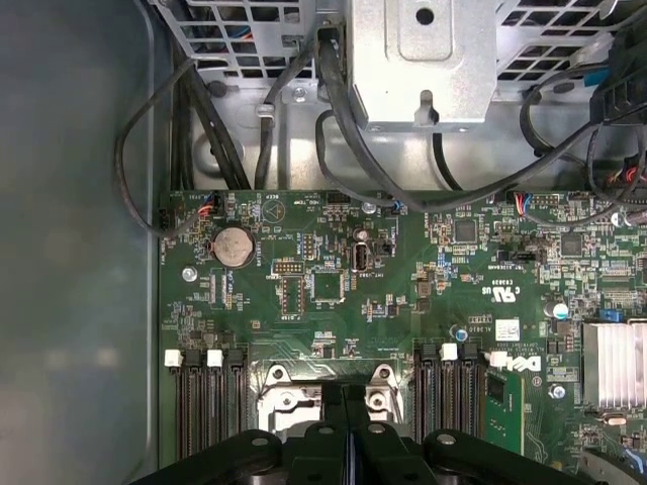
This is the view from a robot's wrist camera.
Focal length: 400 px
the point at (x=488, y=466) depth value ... 10 centimetres
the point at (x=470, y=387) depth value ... 21 centimetres
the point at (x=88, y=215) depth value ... 15 centimetres
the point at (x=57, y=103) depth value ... 13 centimetres
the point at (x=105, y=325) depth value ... 16 centimetres
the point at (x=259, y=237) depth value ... 21 centimetres
